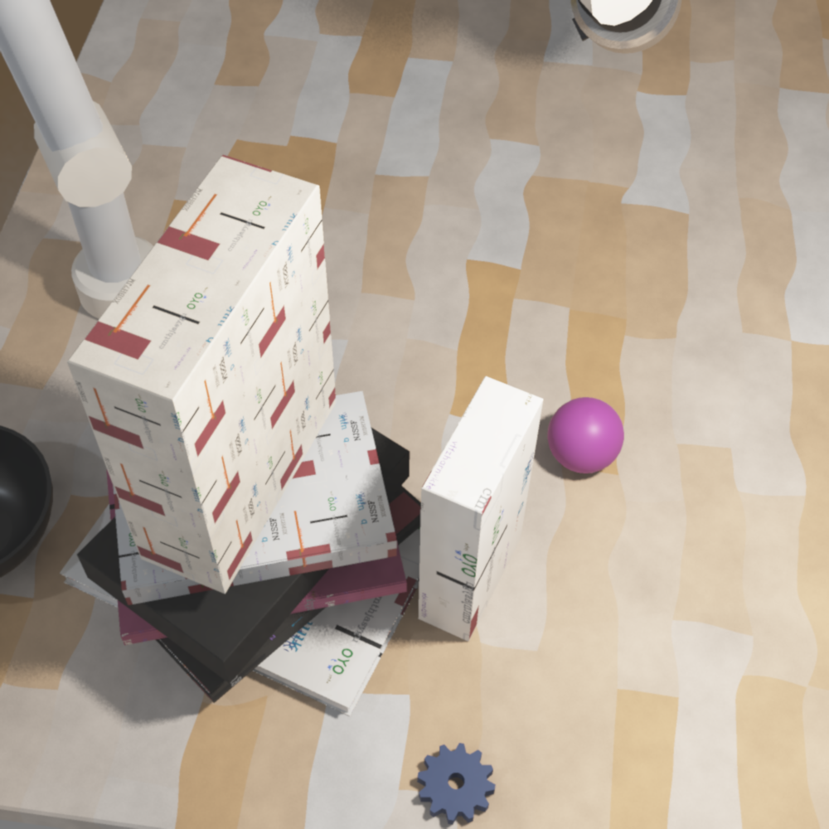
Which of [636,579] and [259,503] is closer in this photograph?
[259,503]

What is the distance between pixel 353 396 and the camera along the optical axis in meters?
0.842

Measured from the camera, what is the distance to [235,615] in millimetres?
772

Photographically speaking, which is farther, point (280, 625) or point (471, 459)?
point (280, 625)

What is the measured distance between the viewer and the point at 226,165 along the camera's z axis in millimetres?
677

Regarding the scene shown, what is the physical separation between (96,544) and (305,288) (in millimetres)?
234

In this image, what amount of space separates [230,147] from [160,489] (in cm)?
53.7

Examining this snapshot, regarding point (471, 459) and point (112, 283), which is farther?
point (112, 283)

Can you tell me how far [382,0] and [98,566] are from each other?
71.4 cm

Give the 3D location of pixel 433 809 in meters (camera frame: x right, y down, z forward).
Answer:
(0.012, 0.250, 0.775)

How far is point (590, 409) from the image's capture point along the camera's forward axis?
2.931 ft

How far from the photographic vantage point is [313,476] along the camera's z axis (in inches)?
31.72

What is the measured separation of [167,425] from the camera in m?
0.609

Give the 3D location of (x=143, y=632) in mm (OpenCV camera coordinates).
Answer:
(-178, 143, 804)

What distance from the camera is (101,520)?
88.6cm

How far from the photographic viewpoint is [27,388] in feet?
3.183

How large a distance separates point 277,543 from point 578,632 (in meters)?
0.227

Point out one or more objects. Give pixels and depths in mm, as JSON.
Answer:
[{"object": "gear", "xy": [453, 797], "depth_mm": 779}, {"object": "ball", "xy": [585, 434], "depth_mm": 886}]
